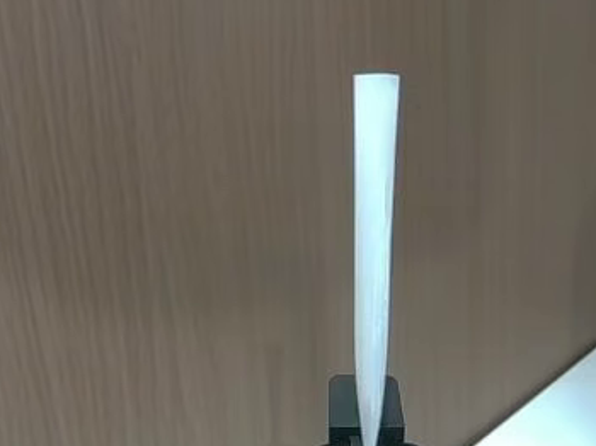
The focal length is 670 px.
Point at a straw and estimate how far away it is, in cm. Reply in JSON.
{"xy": [373, 280], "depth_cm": 16.2}
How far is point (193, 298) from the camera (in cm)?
32.4
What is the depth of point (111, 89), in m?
0.284
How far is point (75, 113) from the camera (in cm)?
27.2
